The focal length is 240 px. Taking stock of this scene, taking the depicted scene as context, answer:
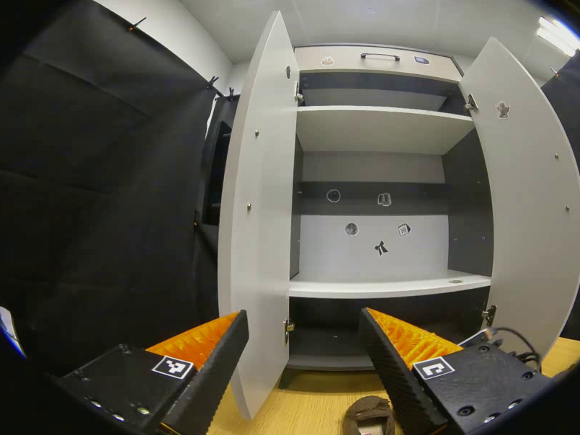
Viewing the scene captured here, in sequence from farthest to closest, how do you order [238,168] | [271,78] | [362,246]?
[362,246], [271,78], [238,168]

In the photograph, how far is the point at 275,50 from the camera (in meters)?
0.34

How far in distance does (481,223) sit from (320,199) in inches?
20.47

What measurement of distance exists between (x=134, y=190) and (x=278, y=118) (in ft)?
2.11

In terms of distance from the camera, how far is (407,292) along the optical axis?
0.42 m

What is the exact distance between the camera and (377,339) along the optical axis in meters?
0.11

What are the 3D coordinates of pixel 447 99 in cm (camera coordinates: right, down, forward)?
(54.9, -47.8, 57.1)

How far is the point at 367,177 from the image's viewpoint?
745mm

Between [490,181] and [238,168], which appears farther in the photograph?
[490,181]

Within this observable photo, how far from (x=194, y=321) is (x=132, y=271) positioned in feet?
1.20

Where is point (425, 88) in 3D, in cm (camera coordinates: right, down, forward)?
(44.7, -49.7, 56.4)

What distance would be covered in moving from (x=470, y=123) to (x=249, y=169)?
0.63 m

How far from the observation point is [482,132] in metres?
0.41

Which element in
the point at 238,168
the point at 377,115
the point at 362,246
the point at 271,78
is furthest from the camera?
the point at 362,246

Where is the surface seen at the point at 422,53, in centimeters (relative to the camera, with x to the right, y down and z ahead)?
(44.8, -66.1, 50.7)

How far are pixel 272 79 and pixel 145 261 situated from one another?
768mm

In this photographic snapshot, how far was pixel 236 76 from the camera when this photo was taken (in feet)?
7.41

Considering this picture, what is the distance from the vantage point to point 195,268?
893mm

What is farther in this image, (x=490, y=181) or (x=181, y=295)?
(x=181, y=295)

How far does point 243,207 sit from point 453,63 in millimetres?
898

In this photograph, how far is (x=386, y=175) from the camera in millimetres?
733

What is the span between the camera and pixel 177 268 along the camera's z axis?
82.8cm

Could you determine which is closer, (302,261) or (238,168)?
(238,168)
